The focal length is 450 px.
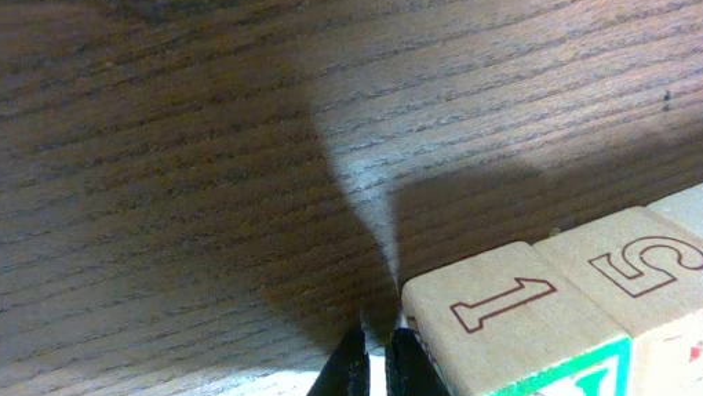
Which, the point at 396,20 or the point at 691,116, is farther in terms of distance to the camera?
the point at 691,116

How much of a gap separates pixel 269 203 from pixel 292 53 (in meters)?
0.025

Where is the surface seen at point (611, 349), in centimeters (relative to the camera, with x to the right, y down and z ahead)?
(4.3, 2.5, 7.1)

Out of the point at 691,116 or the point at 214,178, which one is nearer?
the point at 214,178

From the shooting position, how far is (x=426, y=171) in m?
0.082

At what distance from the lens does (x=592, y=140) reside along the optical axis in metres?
0.089

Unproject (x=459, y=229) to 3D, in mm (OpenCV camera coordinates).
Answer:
(22, 6, 90)

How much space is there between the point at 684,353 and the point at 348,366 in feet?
0.198

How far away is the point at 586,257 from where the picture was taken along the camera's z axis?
88mm

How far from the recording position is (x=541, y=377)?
0.069 m

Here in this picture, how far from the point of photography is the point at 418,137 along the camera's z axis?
7.9 cm

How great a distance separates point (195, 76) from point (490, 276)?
0.210 feet

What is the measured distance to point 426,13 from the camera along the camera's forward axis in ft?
0.229

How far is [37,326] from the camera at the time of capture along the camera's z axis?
0.076m

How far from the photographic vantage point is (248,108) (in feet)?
0.228

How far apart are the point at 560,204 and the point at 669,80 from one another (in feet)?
0.109

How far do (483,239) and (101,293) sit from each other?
7.1 centimetres

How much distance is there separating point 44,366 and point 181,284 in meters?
0.027

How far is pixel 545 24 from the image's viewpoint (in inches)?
2.98

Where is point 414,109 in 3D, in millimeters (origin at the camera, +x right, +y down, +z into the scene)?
(11, -15, 76)
